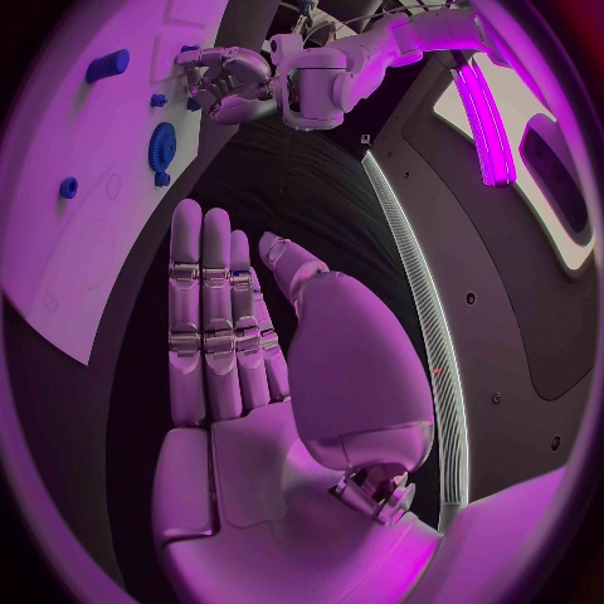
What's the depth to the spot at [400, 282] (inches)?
Roughly 56 in.

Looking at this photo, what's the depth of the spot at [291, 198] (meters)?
1.13 m, roughly.

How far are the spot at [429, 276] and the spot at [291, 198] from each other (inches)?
Looks like 52 in.

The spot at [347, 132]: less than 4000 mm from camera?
Yes.

